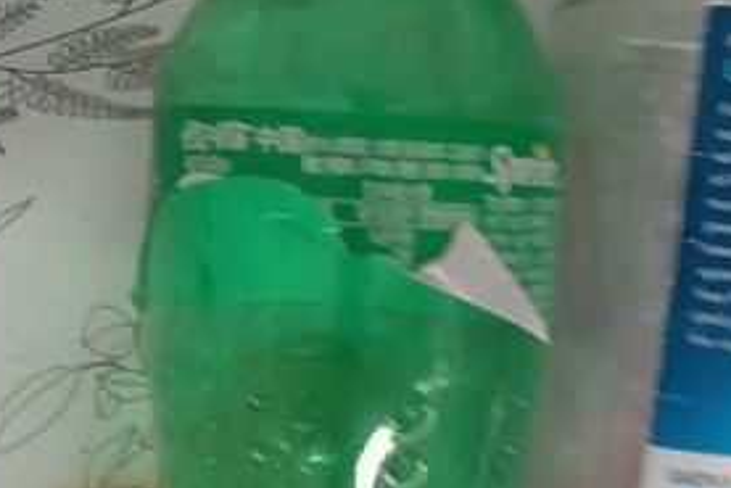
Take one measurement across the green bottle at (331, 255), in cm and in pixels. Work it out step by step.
Actual span ≈ 5.7 cm
Opposite edges: (143, 245), (552, 268)
Apparent span = √((552 − 143)² + (268 − 245)²) = 410 px
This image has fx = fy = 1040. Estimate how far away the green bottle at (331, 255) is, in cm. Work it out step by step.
Distance from the camera = focal length × actual span ÷ apparent span = 1040 × 5.7 ÷ 410 = 14.5 cm
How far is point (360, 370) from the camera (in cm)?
13.4
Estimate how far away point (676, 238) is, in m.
0.144
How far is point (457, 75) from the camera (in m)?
0.135
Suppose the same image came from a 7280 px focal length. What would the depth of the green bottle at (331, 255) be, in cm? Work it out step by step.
Distance from the camera = focal length × actual span ÷ apparent span = 7280 × 5.7 ÷ 410 = 101.2 cm
